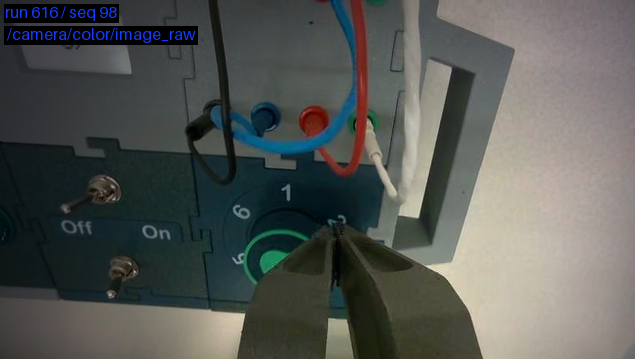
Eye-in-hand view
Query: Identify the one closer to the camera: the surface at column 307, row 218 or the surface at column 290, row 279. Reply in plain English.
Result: Between the surface at column 290, row 279 and the surface at column 307, row 218, the nearer to the camera turns out to be the surface at column 290, row 279.
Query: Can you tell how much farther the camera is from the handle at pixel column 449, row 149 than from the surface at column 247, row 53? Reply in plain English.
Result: The depth of the handle at pixel column 449, row 149 exceeds that of the surface at column 247, row 53 by 2.1 cm.
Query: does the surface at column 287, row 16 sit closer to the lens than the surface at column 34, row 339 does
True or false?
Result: True.
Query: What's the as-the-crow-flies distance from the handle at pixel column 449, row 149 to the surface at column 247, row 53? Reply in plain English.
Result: Taking depth into account, the handle at pixel column 449, row 149 and the surface at column 247, row 53 are 10.9 cm apart.
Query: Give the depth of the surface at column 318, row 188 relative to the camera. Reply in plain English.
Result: The surface at column 318, row 188 is at a depth of 16.9 cm.
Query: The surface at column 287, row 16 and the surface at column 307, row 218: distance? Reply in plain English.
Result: From the surface at column 287, row 16 to the surface at column 307, row 218 it is 9.7 cm.
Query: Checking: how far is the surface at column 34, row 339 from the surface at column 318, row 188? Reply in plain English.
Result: The surface at column 318, row 188 lies at a distance from the surface at column 34, row 339 of about 40.6 cm.
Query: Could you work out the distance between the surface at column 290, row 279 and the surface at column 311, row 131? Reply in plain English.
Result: As the crow flies, the surface at column 290, row 279 to the surface at column 311, row 131 is 8.4 cm.
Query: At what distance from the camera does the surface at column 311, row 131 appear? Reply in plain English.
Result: From where the picture was taken, the surface at column 311, row 131 is about 15.1 cm away.
